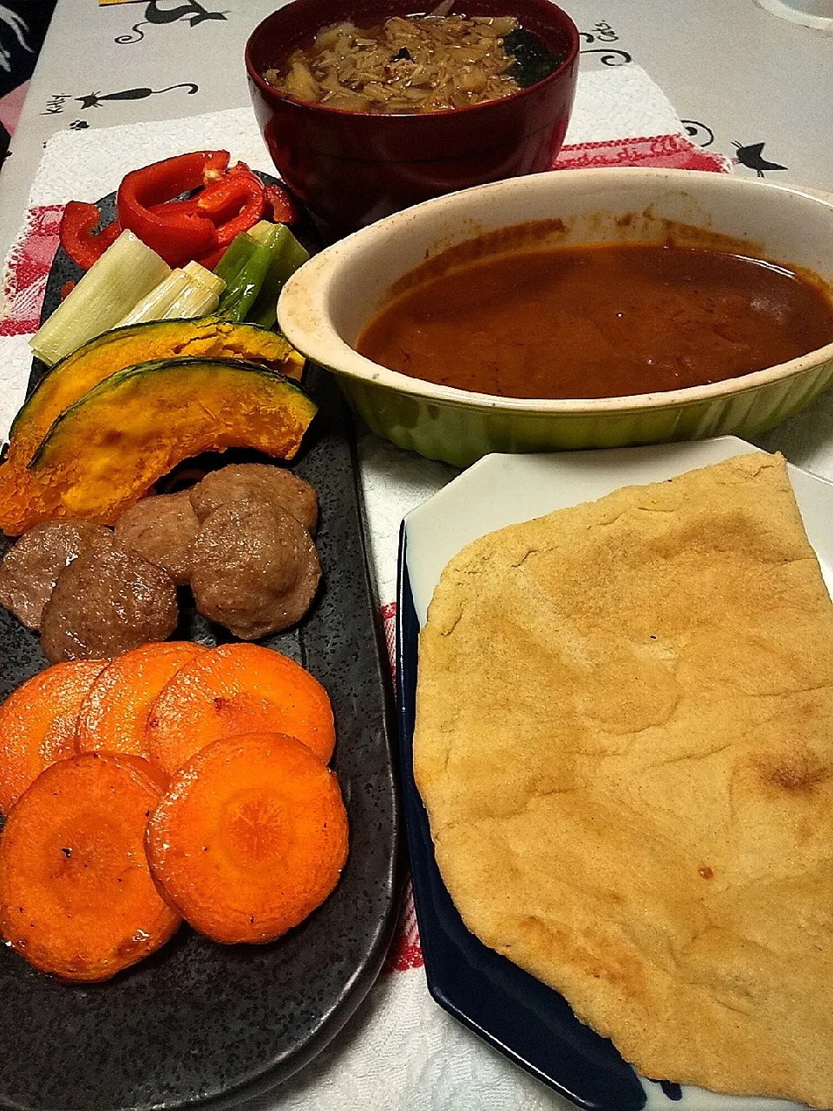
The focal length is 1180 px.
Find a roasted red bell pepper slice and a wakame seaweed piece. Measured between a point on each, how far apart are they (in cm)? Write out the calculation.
Roasted red bell pepper slice: pixel (163, 189), depth ≈ 44.2 cm
Wakame seaweed piece: pixel (528, 58), depth ≈ 41.3 cm
Offset across the image ≈ 14.0 cm
Depth offset = 44.2 - 41.3 = 2.9 cm
Total distance = √(offset across the image² + depth offset²) = √(14.0² + 2.9²) = 14.3 cm
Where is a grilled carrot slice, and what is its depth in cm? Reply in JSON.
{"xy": [249, 838], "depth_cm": 28.1}
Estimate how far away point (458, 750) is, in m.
0.29
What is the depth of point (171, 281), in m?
0.39
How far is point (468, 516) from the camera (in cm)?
33.0
